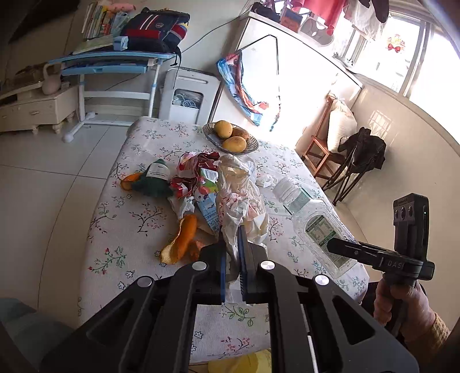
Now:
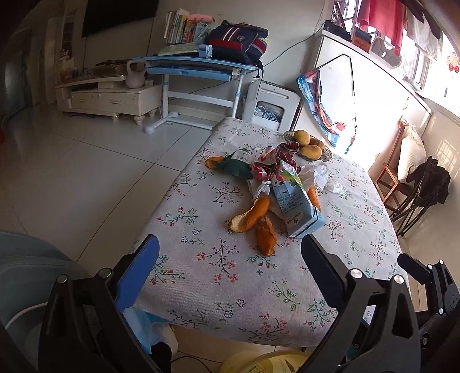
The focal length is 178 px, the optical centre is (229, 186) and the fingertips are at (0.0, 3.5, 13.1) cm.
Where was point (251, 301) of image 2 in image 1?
[208, 330]
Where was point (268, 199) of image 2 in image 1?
[195, 218]
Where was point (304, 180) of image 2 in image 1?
[231, 180]
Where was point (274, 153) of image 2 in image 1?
[193, 164]
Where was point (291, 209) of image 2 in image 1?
[220, 225]
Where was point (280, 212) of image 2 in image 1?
[210, 230]
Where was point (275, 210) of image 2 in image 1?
[204, 227]
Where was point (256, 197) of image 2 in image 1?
[181, 218]
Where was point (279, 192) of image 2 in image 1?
[205, 208]
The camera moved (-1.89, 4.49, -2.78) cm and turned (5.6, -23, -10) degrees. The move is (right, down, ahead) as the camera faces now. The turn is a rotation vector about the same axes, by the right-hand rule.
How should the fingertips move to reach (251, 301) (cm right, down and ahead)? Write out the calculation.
Same point in image 1: (208, 330)
Lens distortion: too large to triangulate
Estimated depth ~ 15.8 cm
Right of the camera ~ 2.3 cm
Down from the camera ~ 12.2 cm
From the fingertips = (right, down, depth) - fingertips = (2.3, 12.2, 15.8) - (0.0, 3.5, 13.1) = (2.3, 8.7, 2.7) cm
Would closing now pinch that exact spot? no
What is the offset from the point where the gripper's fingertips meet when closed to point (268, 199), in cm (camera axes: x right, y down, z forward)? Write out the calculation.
Same point in image 1: (195, 218)
Lens distortion: small
Without the rotation = (195, 218) rotated by (-5.6, 23, 10) degrees = (260, 236)
Parallax in y = 236 - 199 = 37 px
Pixels from centre = 236 - 186 = 50 px
Depth = (focal length * move down - pixels from centre * move ahead) / parallax = (178 * 4.49 - 50 * (-2.78)) / 37 = (799.22 - (-139)) / 37 = 938.22 / 37 = 25.4 cm
Right of the camera ~ 5.8 cm
Down from the camera ~ 1.9 cm
From the fingertips = (right, down, depth) - fingertips = (5.8, 1.9, 25.4) - (0.0, 3.5, 13.1) = (5.8, -1.6, 12.3) cm
Would closing now pinch that exact spot? no
